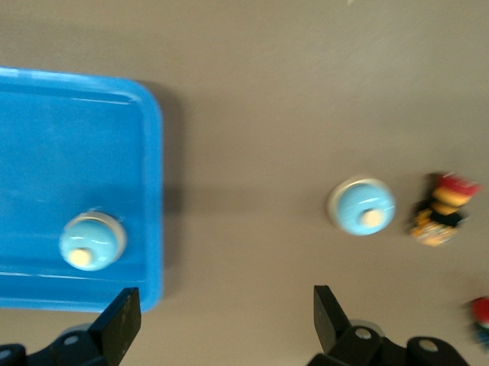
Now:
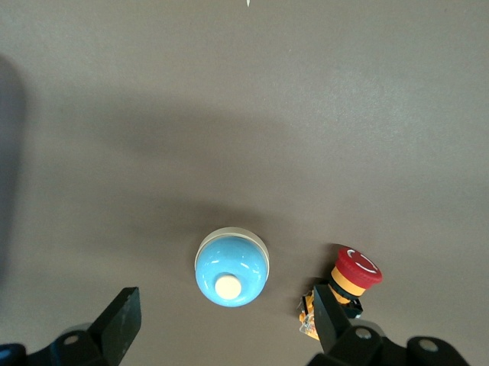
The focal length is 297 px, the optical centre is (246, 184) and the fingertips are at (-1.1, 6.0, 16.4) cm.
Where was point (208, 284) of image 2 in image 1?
[355, 221]
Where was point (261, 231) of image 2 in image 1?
[377, 175]
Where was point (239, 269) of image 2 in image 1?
[375, 204]
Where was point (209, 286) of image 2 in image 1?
[356, 221]
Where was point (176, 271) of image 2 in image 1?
[313, 220]
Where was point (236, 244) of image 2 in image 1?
[367, 188]
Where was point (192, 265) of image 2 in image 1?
[325, 214]
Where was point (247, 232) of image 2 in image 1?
[369, 178]
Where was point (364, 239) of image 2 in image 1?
[457, 164]
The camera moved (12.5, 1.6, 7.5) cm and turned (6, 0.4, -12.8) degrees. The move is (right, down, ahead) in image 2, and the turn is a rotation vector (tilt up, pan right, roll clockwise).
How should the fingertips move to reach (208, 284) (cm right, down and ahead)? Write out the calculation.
Match in image 1: (355, 221)
Lens distortion: small
With the camera's turn undone = (355, 221) rotated by (-6, -0.4, 12.8) degrees = (341, 276)
Shift in x = 341 - 208 = 133 px
Pixels from centre = 341 - 246 = 95 px
Depth = (focal length * move right - pixels from centre * move ahead) / shift = (297 * 12.5 - 95 * 7.5) / 133 = (3712.5 - 712.5) / 133 = 3000 / 133 = 22.6 cm
Right of the camera = (x - centre x) * depth / focal length = (208 - 246) * 22.6 / 297 = -2.9 cm
Down from the camera = (y - centre y) * depth / focal length = (284 - 184) * 22.6 / 297 = 7.6 cm
Offset = (right, down, depth) - fingertips = (-2.9, 7.6, 22.6) - (-1.1, 6.0, 16.4) = (-1.8, 1.6, 6.2) cm
Between the fingers? no
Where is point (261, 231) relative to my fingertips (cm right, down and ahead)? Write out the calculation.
Match in image 1: (377, 175)
Lens distortion: small
With the camera's turn undone = (377, 175) rotated by (-6, -0.4, 12.8) degrees = (371, 235)
Shift in x = 371 - 261 = 110 px
Pixels from centre = 371 - 246 = 125 px
Depth = (focal length * move right - pixels from centre * move ahead) / shift = (297 * 12.5 - 125 * 7.5) / 110 = (3712.5 - 937.5) / 110 = 2775 / 110 = 25.2 cm
Right of the camera = (x - centre x) * depth / focal length = (261 - 246) * 25.2 / 297 = 1.3 cm
Down from the camera = (y - centre y) * depth / focal length = (231 - 184) * 25.2 / 297 = 4.0 cm
Offset = (right, down, depth) - fingertips = (1.3, 4.0, 25.2) - (-1.1, 6.0, 16.4) = (2.4, -2.0, 8.8) cm
Between the fingers? no
